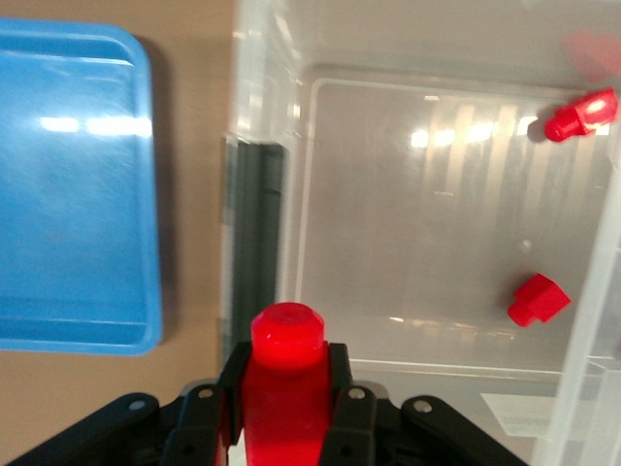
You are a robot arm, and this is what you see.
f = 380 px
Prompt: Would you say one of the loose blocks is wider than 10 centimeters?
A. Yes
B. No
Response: B

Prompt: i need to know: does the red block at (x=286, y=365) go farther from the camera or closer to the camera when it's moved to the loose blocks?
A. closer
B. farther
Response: B

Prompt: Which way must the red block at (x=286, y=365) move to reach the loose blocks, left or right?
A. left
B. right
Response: B

